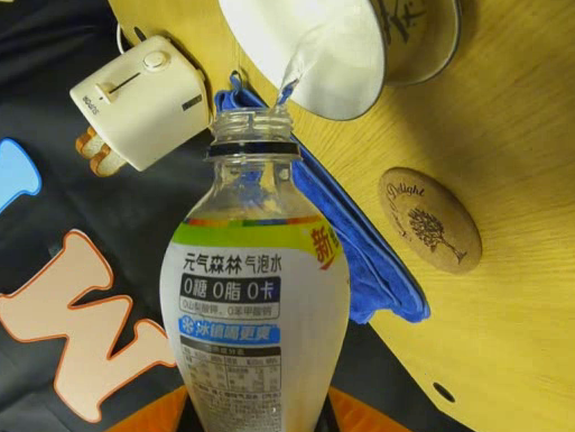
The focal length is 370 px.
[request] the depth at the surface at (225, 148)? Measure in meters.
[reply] Approximately 0.098 m.
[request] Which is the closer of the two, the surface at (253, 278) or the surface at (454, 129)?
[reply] The surface at (253, 278).
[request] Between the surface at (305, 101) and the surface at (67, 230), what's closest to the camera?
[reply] The surface at (305, 101).
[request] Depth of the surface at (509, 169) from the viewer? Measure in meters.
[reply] Approximately 0.128 m.
